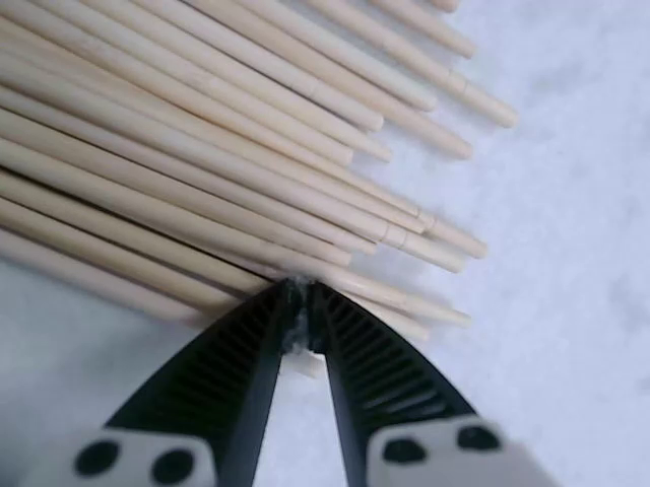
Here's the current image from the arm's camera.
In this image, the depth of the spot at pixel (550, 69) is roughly 162 millimeters.
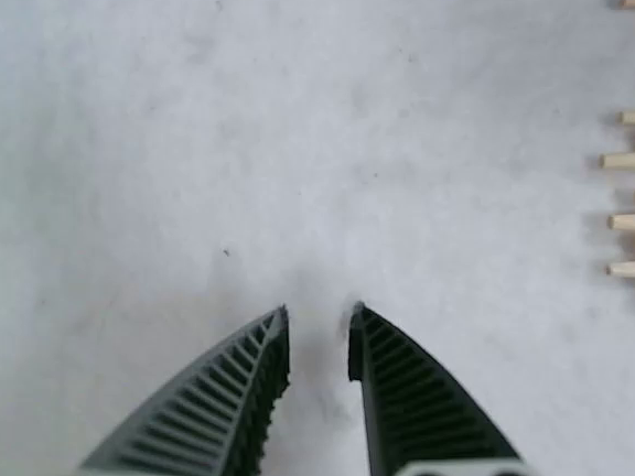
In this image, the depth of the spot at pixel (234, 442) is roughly 84 millimeters.
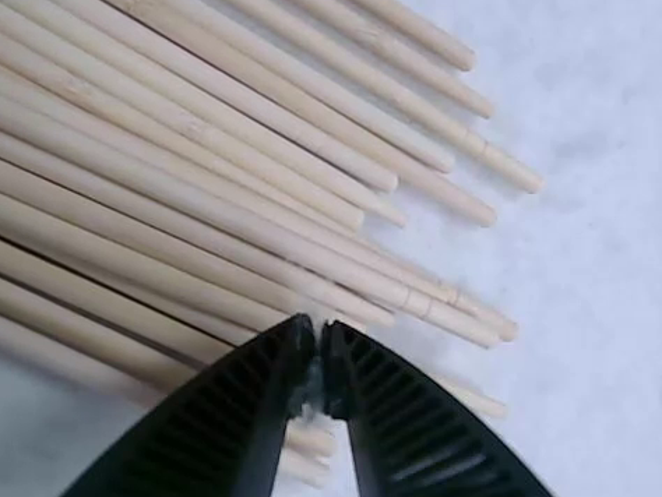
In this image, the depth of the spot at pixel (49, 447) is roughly 135 millimeters.
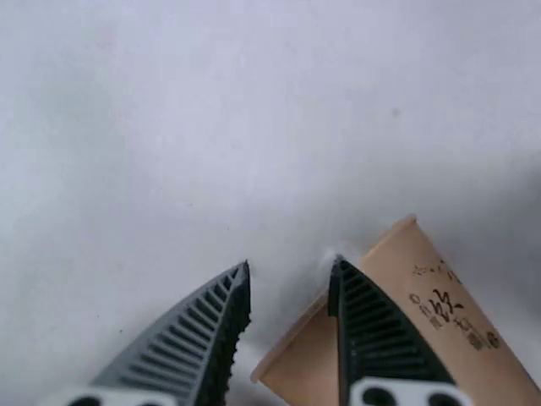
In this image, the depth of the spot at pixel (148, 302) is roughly 169 millimeters.
